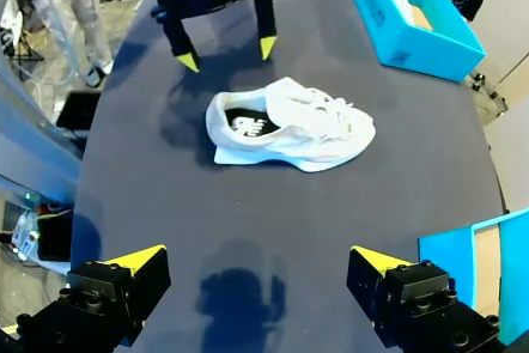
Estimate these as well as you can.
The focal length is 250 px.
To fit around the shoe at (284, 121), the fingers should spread 12.4 centimetres.
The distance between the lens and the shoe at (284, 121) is 35.6 centimetres.
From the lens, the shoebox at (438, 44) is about 43.7 centimetres away.
